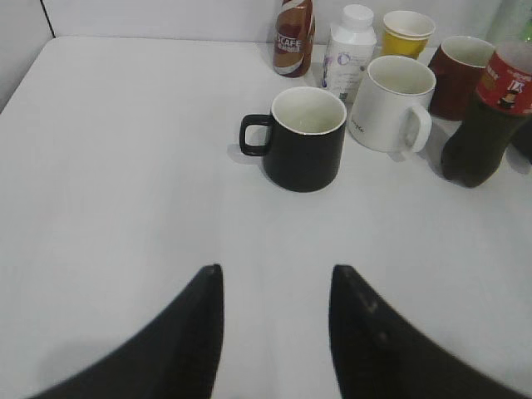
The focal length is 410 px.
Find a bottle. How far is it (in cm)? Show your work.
Pixel: (294, 27)
Endpoints: (275, 37), (312, 39)
Span in the image = √((312 − 275)² + (39 − 37)²) = 37 px
Physical span ≈ 5.2 cm
Distance = focal length × physical span ÷ span in the image = 410 × 5.2 ÷ 37 = 57.6 cm
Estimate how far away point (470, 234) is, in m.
0.432
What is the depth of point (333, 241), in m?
0.417
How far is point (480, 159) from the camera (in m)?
0.445
